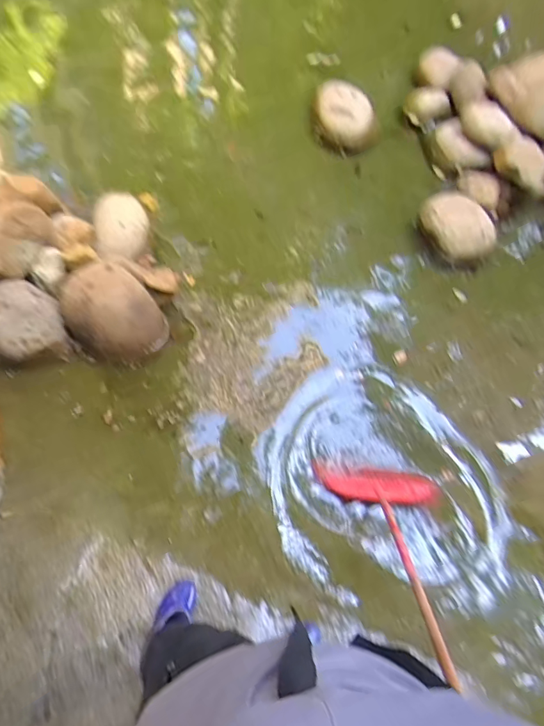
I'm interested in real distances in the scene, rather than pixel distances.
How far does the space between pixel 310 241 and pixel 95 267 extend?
3.123 ft

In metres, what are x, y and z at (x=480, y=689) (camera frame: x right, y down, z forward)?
(0.541, 0.846, 1.133)

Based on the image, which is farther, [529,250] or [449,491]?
[529,250]

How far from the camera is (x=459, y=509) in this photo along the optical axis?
4.347ft

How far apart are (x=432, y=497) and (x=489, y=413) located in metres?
0.335

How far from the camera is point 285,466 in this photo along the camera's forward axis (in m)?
1.369

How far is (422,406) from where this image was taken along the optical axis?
138.5cm

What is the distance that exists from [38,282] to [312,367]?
100.4 cm

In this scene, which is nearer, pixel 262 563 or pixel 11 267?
pixel 262 563

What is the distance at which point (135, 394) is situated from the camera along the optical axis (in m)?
1.441

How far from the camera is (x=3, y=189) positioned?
155.9cm

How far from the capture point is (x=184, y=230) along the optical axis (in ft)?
6.310

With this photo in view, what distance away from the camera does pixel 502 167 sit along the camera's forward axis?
5.596 feet

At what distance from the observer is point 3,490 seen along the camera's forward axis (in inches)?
50.90

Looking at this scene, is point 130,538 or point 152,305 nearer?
point 130,538

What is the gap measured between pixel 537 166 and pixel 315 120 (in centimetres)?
101.5

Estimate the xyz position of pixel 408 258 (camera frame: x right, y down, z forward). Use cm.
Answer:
(56.2, -43.2, 180.9)

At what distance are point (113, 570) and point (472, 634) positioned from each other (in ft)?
3.328

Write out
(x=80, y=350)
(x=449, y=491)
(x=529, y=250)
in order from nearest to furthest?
(x=449, y=491) < (x=80, y=350) < (x=529, y=250)

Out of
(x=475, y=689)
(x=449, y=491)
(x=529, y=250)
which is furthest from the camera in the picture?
(x=529, y=250)

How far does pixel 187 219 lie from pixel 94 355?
0.771 m

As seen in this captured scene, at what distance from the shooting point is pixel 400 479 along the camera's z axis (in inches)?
53.12

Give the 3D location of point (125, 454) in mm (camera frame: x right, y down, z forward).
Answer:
(-463, 289, 1379)
